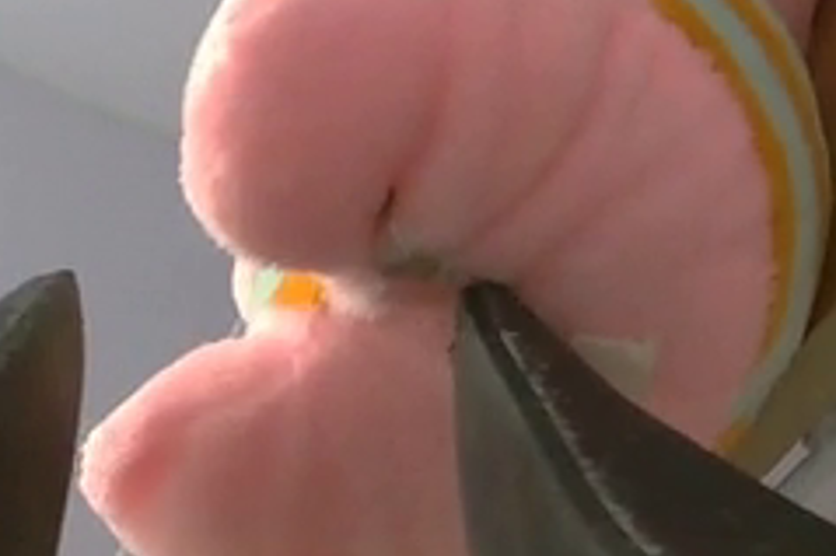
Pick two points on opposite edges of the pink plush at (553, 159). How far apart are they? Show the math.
Real size: about 7.1 cm
Edges: (198, 60), (821, 235)
Size in pixels = sqrt((821 - 198)^2 + (235 - 60)^2) = 647 px
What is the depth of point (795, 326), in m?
0.15
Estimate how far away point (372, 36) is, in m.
0.14
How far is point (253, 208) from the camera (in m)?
0.14
